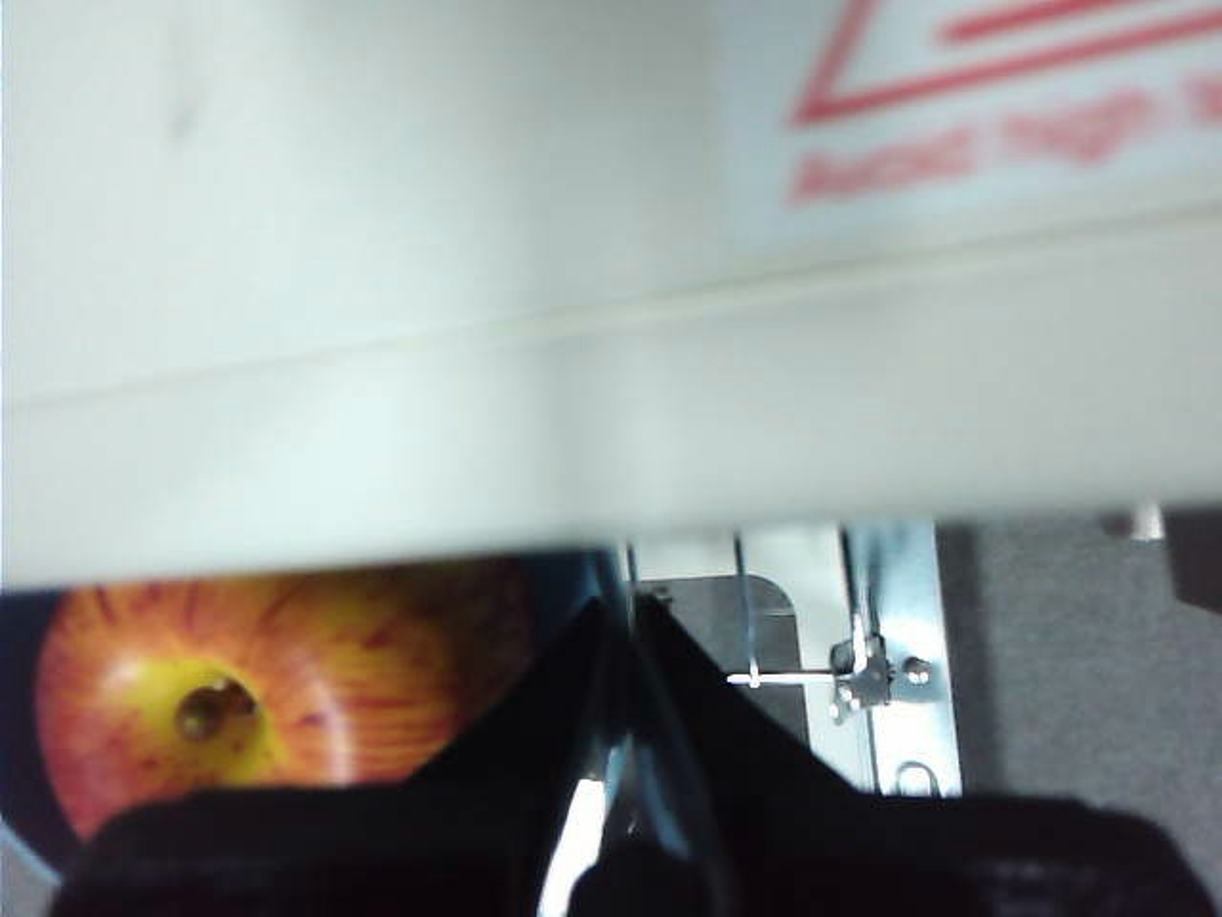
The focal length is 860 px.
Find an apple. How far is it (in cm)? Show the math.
Position in the image: (268, 686)
Opposite edges: (37, 720), (529, 629)
Apparent size = √((529 − 37)² + (720 − 629)²) = 500 px
Actual size ≈ 7.3 cm
Distance from the camera = focal length × actual size ÷ apparent size = 860 × 7.3 ÷ 500 = 12.6 cm
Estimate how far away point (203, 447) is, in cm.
6.7
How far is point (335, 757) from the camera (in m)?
0.12
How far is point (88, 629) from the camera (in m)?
0.12
